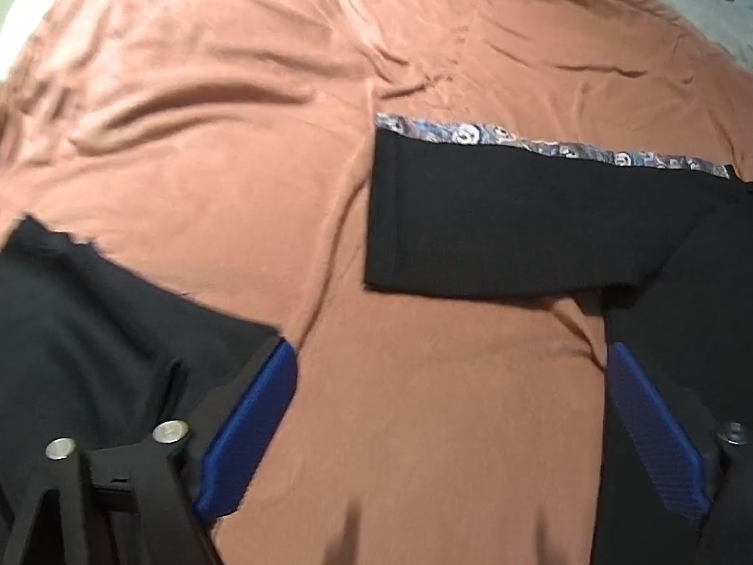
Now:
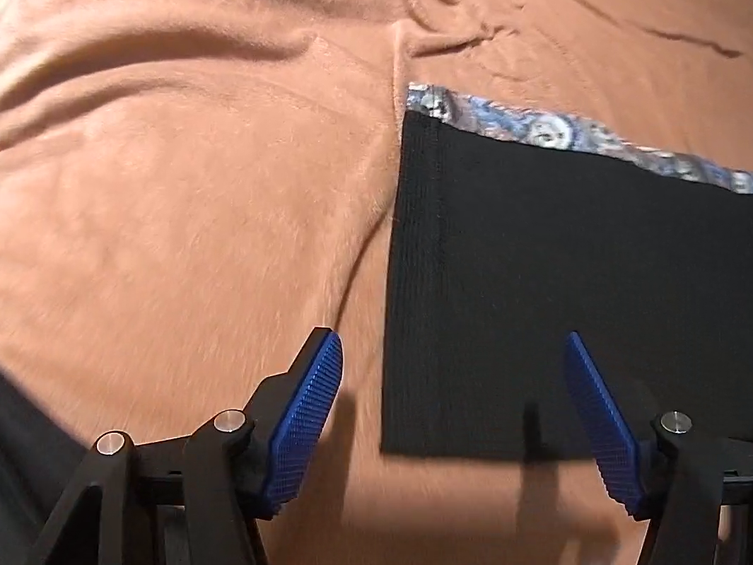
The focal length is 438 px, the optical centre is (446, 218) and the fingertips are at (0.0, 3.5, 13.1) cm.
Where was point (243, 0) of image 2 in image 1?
[272, 67]
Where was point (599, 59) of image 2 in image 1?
[511, 90]
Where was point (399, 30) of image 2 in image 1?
[371, 84]
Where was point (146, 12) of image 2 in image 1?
[214, 72]
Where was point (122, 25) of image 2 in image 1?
[199, 80]
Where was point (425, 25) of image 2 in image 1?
[388, 79]
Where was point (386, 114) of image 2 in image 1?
[364, 132]
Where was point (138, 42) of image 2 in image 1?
[210, 90]
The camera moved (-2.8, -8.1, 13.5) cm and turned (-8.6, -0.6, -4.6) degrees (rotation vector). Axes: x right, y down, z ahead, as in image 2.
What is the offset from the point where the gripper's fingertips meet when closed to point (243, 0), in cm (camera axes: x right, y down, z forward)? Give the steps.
In image 1: (272, 67)
Lens distortion: too large to triangulate
Estimated depth: about 21.6 cm
Right of the camera: about -12.1 cm
Down from the camera: about -13.0 cm
From the fingertips = (right, down, depth) - fingertips = (-12.1, -13.0, 21.6) - (0.0, 3.5, 13.1) = (-12.1, -16.5, 8.5) cm
Between the fingers? no
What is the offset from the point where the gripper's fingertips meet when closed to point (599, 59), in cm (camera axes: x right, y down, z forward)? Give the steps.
In image 1: (511, 90)
Lens distortion: too large to triangulate
Estimated depth: about 31.0 cm
Right of the camera: about 11.9 cm
Down from the camera: about -12.4 cm
From the fingertips = (right, down, depth) - fingertips = (11.9, -12.4, 31.0) - (0.0, 3.5, 13.1) = (11.9, -15.9, 17.9) cm
Between the fingers? no
